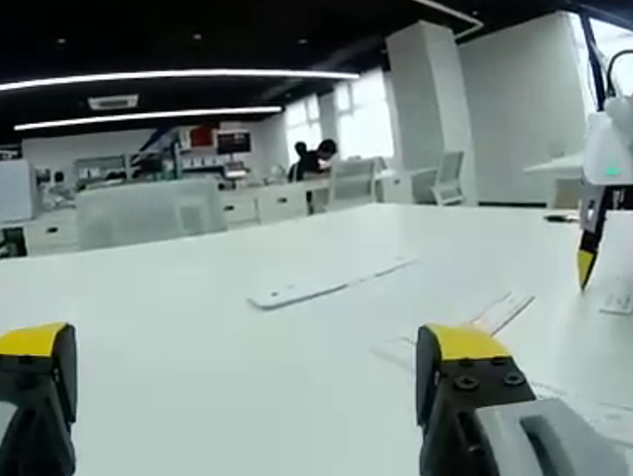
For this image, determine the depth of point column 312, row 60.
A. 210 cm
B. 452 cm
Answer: B
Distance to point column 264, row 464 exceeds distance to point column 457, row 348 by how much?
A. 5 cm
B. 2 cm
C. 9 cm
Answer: C
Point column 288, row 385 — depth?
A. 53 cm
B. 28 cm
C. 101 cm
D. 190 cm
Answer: B
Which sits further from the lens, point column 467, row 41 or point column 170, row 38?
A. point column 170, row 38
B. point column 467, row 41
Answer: B
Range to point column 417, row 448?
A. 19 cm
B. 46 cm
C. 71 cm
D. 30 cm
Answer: A
